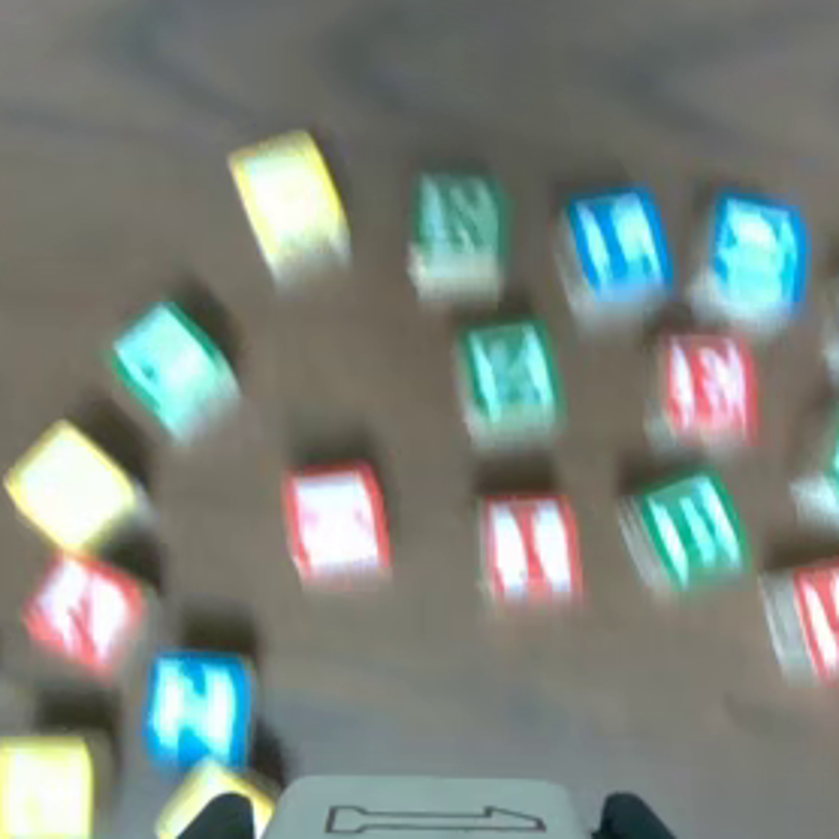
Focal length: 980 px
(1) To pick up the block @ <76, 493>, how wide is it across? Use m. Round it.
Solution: approximately 0.04 m
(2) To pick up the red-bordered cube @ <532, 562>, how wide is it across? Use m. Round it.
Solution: approximately 0.03 m
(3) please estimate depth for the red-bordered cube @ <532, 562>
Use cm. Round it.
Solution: approximately 33 cm
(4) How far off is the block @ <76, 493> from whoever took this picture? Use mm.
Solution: approximately 322 mm
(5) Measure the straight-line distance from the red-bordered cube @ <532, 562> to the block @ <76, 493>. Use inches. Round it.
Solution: approximately 6 in
